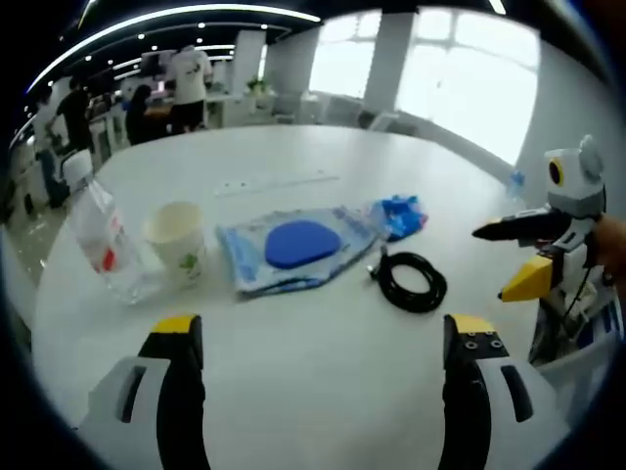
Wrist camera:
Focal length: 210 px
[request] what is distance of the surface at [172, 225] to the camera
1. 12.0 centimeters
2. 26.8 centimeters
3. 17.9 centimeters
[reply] 3
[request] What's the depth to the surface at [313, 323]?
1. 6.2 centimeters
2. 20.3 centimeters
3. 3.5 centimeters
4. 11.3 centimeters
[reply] 2
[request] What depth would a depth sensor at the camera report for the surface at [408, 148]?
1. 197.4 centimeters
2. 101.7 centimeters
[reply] 2
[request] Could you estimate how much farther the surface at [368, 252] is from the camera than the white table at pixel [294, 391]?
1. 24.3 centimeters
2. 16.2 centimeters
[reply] 2
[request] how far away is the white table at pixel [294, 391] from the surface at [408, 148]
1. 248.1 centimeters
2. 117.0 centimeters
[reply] 2
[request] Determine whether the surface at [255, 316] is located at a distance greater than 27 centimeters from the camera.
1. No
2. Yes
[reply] 1
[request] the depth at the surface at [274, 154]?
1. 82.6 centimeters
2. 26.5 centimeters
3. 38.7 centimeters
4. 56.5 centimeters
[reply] 4
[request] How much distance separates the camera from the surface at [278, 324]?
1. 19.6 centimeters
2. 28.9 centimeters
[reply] 1
